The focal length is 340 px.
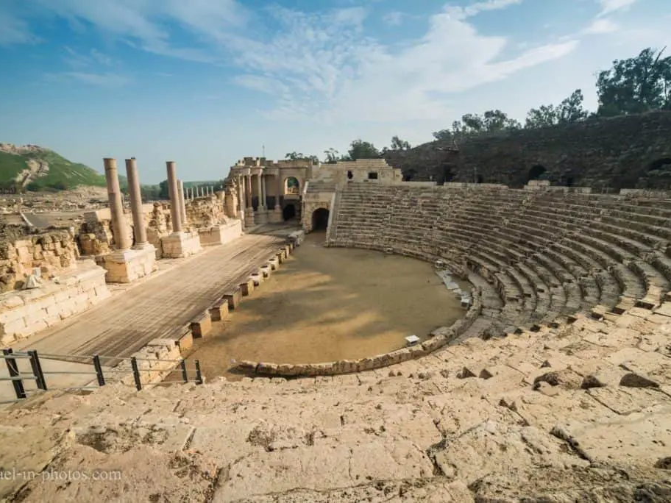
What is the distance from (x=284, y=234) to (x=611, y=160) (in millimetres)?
26006

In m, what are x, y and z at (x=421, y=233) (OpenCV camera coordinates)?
(4.69, -1.00, 19.06)

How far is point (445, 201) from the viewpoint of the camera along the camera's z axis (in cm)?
2100

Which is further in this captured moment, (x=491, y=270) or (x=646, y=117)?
(x=646, y=117)

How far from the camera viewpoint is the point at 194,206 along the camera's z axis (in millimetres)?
21229

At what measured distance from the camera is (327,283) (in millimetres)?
13629

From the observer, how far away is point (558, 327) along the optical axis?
6.95 metres

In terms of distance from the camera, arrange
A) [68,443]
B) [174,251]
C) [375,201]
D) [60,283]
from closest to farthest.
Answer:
[68,443] < [60,283] < [174,251] < [375,201]

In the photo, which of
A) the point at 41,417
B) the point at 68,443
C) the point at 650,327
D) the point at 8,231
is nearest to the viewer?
the point at 68,443

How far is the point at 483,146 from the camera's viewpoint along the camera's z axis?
35.5m

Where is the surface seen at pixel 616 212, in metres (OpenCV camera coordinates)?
(10.07, -1.39, 12.63)

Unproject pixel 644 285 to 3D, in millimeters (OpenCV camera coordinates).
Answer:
(6840, 759, 7838)

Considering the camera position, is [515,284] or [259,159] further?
[259,159]

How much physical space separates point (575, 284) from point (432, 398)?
7549mm

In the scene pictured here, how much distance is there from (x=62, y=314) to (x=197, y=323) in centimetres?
420

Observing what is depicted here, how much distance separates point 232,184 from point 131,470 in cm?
2691

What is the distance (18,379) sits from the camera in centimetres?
361

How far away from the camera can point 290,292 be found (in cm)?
1270

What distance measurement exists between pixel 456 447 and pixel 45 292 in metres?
11.2

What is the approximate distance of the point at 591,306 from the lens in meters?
7.78

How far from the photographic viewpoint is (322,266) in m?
16.1

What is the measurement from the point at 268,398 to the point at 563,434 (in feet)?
11.6

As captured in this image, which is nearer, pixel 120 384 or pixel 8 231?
pixel 120 384
